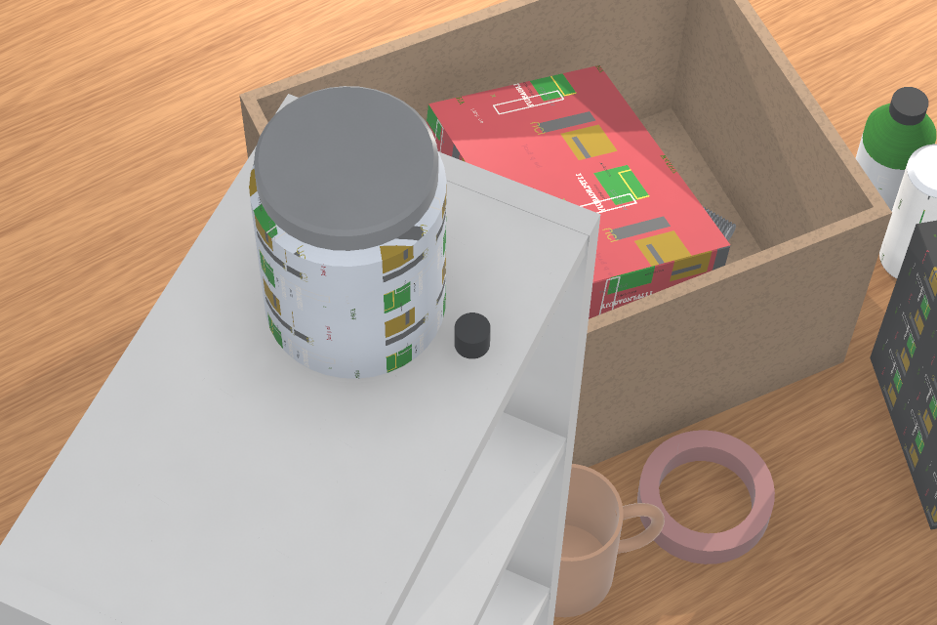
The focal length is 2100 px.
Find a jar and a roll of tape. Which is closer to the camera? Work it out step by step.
Jar: at (350, 230), depth ≈ 88.6 cm
Roll of tape: at (727, 457), depth ≈ 168.0 cm
Comparison: 88.6 < 168.0
Answer: jar
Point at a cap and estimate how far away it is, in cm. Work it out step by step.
Position in the image: (471, 335)
Edge pixels: (472, 312), (472, 358)
Apparent span = 358 − 312 = 46 px
Actual span ≈ 2.2 cm
Depth = focal length × actual span / apparent span = 2100 × 2.2 / 46 = 100.4 cm
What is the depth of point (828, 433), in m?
1.710
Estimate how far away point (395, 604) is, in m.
0.930
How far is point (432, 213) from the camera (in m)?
0.913
